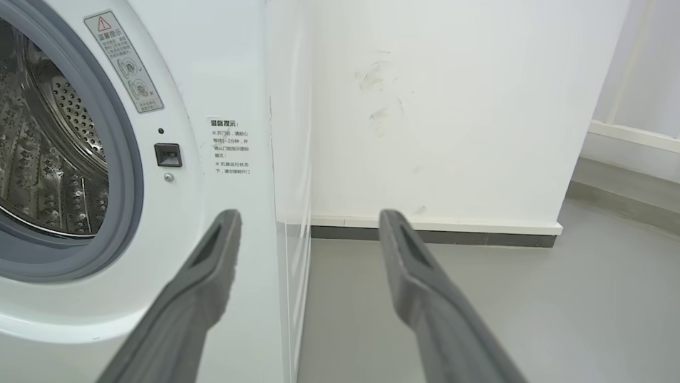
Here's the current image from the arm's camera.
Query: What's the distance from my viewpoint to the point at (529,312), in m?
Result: 0.822 metres
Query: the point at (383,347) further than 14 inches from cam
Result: yes
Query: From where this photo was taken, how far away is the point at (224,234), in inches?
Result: 3.7 inches
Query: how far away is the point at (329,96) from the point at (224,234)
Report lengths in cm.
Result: 82.4 centimetres
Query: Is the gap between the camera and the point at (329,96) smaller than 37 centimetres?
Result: no
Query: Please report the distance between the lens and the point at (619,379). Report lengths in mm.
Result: 672 millimetres
